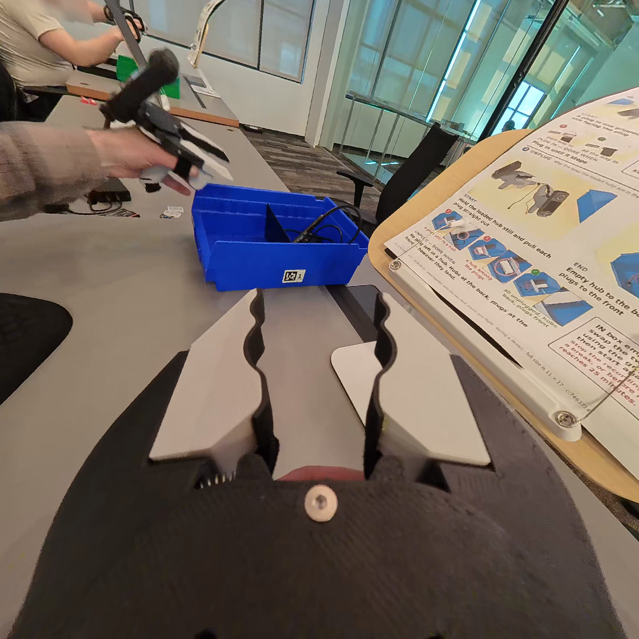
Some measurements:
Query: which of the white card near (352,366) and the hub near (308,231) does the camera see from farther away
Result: hub
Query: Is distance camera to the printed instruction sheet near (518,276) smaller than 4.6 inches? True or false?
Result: false
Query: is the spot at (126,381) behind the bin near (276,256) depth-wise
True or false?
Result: false
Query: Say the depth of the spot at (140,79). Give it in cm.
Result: 36.0
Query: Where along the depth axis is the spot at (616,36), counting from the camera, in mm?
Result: 3631
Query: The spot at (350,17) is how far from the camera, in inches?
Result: 148.8
